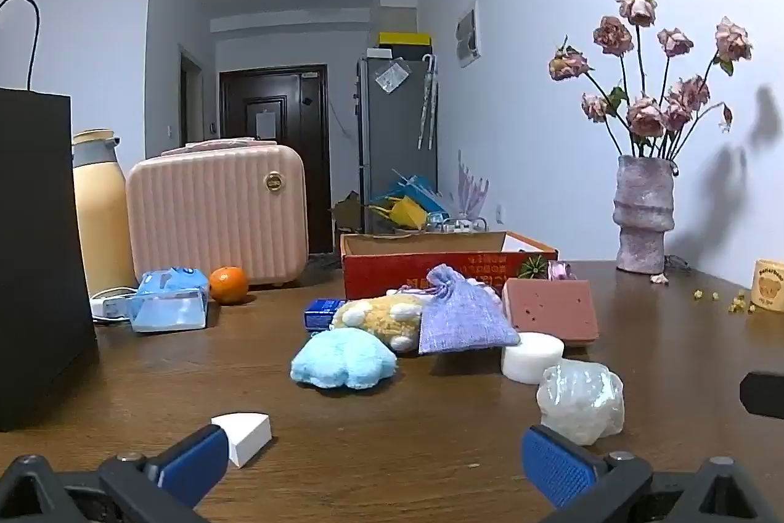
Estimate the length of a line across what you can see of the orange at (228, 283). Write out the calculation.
True size ≈ 5.7 cm
Endpoints: (228, 266), (228, 304)
Size in the image = 304 - 266 = 38 px
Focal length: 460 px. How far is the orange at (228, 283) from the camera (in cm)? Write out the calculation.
Distance = focal length × true size / size in the image = 460 × 5.7 / 38 = 69.0 cm
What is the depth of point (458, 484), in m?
0.277
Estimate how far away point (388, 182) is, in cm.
323.9
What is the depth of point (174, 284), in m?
0.575
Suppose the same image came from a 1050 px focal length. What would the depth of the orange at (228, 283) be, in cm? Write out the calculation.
Distance = focal length × true size / size in the image = 1050 × 5.7 / 38 = 157.5 cm
